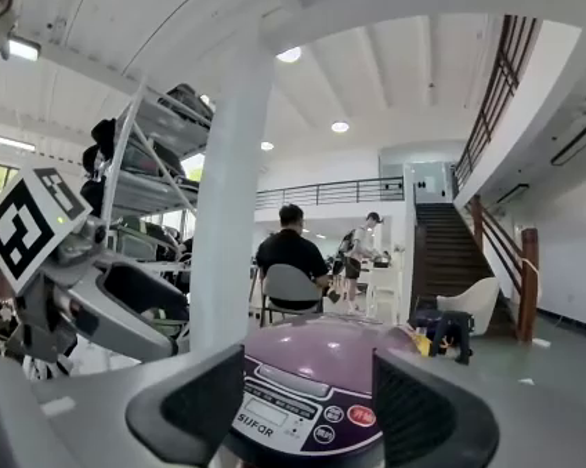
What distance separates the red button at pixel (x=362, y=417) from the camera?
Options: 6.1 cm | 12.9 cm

12.9 cm

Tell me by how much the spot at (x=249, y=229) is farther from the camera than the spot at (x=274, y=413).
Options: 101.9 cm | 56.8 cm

101.9 cm

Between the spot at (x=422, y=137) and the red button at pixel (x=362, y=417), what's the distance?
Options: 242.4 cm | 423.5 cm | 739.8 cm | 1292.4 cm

739.8 cm

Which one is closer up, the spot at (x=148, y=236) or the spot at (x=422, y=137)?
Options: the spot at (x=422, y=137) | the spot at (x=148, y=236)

the spot at (x=148, y=236)

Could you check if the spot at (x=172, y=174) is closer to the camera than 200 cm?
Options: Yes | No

Yes

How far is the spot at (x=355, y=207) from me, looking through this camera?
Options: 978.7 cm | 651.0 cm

651.0 cm

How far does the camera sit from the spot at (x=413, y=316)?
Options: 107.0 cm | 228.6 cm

107.0 cm

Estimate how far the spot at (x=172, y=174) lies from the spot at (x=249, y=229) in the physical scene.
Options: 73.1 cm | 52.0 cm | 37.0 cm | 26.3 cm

52.0 cm

